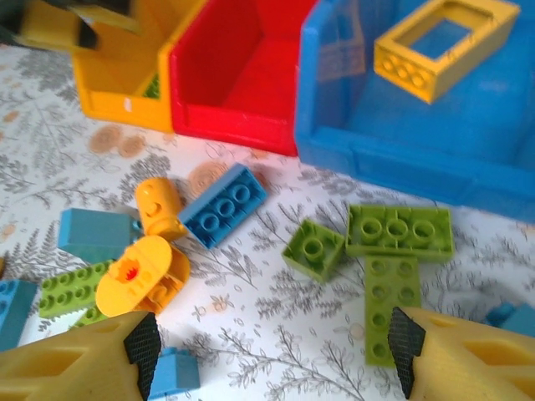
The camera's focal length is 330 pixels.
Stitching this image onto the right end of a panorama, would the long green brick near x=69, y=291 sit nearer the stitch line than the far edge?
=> yes
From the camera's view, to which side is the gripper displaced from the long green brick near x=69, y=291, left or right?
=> right
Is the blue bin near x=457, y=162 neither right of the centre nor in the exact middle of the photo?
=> no
